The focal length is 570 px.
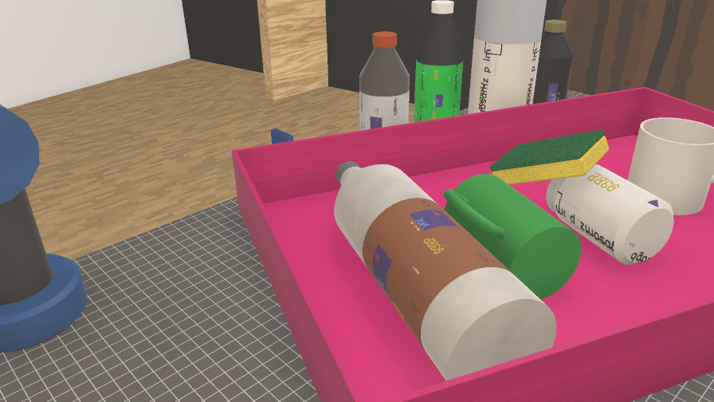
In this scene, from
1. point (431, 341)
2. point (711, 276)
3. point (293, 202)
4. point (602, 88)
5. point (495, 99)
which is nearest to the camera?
point (431, 341)

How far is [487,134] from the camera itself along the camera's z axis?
0.762m

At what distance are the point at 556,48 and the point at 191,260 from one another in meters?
0.611

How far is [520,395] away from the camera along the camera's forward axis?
364 millimetres

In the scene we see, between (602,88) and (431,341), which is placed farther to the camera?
(602,88)

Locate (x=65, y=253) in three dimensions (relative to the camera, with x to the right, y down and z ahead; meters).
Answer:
(-1.095, 0.196, 2.158)

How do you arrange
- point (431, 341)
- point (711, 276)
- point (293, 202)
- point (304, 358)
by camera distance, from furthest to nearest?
point (293, 202) > point (711, 276) > point (304, 358) > point (431, 341)

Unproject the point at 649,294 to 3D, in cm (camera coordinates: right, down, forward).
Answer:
(26.6, 8.5, 52.3)

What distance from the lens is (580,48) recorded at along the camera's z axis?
110.2 centimetres

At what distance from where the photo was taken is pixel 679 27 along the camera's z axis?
96.6 cm

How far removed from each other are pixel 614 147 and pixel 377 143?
36.1cm

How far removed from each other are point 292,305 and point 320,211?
217mm

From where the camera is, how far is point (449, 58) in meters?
0.788

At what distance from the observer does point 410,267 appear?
440 millimetres

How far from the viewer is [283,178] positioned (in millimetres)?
681

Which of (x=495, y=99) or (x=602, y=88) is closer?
(x=495, y=99)

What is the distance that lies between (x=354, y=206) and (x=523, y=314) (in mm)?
200

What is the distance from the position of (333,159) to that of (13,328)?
0.372m

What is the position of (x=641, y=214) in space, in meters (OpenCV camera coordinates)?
(0.262, 0.012, 0.529)

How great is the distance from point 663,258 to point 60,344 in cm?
56.6

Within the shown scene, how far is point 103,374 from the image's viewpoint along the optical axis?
0.449m

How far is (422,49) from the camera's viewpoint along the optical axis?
795 millimetres
